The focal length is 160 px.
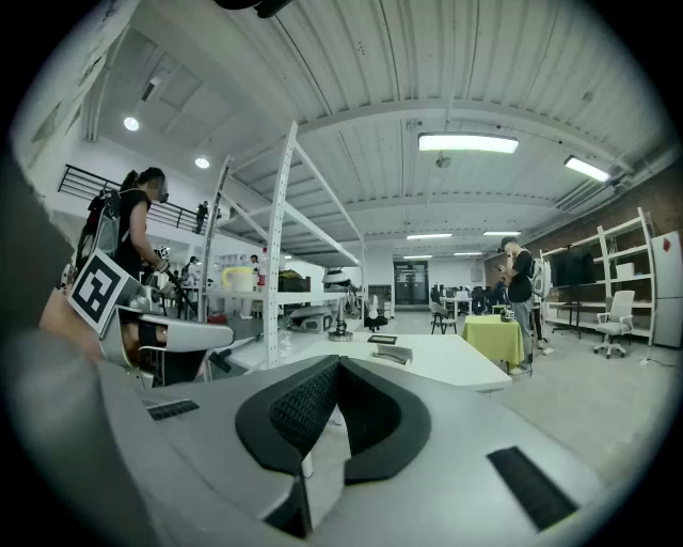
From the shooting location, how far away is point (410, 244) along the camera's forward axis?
201.47 inches

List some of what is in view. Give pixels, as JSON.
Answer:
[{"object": "glasses case", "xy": [391, 355]}]

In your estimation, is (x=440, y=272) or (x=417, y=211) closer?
(x=417, y=211)

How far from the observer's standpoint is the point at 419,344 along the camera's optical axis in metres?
0.743

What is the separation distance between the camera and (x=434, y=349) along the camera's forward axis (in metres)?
0.651

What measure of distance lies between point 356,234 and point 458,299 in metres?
3.890

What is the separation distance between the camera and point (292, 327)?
1457 millimetres

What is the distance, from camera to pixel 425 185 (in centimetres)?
247.1

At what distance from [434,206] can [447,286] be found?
3.002 meters

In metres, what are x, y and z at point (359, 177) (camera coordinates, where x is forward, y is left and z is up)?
(2.434, -0.283, 1.587)

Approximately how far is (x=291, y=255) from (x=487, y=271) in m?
5.965

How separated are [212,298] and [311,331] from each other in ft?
14.977

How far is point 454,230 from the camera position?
163.15 inches

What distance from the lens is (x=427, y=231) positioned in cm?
449.4

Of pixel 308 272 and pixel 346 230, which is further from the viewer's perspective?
pixel 308 272

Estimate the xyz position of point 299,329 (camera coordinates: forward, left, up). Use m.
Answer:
(1.414, 0.395, -0.520)

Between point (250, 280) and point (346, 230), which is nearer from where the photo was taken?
point (250, 280)

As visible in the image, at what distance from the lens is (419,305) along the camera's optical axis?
16.939ft
